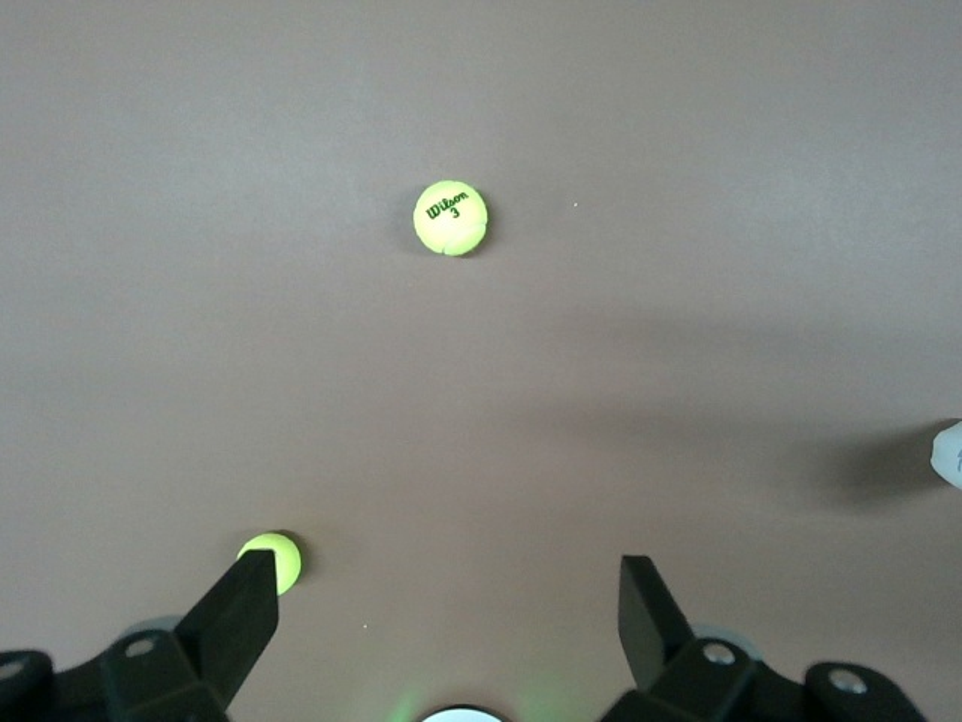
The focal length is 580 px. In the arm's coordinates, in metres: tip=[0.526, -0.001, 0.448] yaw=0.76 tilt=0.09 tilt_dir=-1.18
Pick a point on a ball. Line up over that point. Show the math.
Ball: pixel (448, 211)
Where the gripper would land: (489, 353)
Gap right in the image ≈ -0.033 m
Gap up in the image ≈ 0.139 m
Image right, in the arm's axes = (cos(yaw), sin(yaw)) = (cos(0.76), sin(0.76)) = (0.725, 0.689)
Image up, in the arm's axes = (-sin(yaw), cos(yaw)) = (-0.689, 0.725)
Move = gap right × image right + gap up × image up = -0.033 × (0.725, 0.689) + 0.139 × (-0.689, 0.725) = (-0.120, 0.078) m
Target = tip + move = (0.526, -0.001) + (-0.120, 0.078) = (0.406, 0.077) m
Length of the move = √((-0.120)² + 0.078²) = 0.143 m
Lined up to begin with (within 0.02 m)? 0.143 ≥ 0.02, so no
